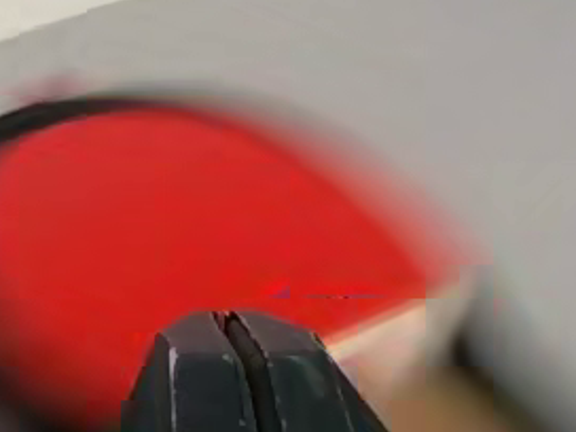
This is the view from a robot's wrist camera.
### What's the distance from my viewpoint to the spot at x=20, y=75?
Close to 0.396 m.

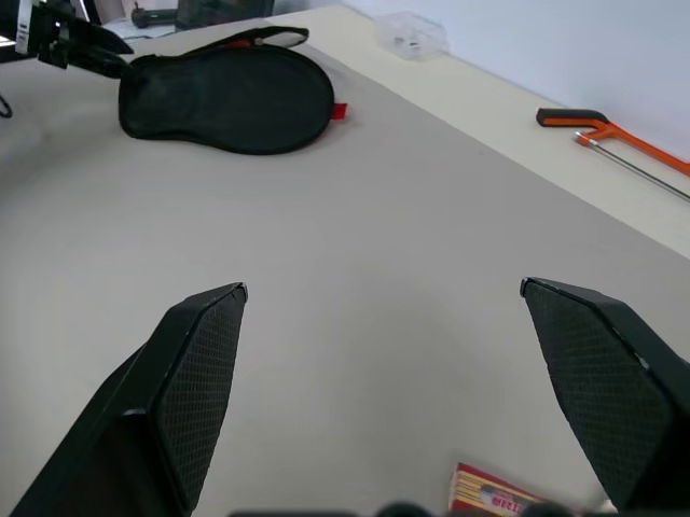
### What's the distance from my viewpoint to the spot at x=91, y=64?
Close to 0.520 m.

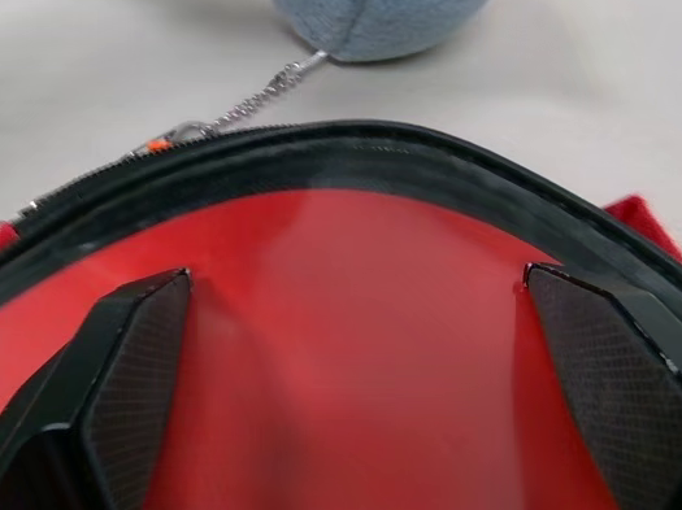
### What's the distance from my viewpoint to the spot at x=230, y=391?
Close to 0.093 m.

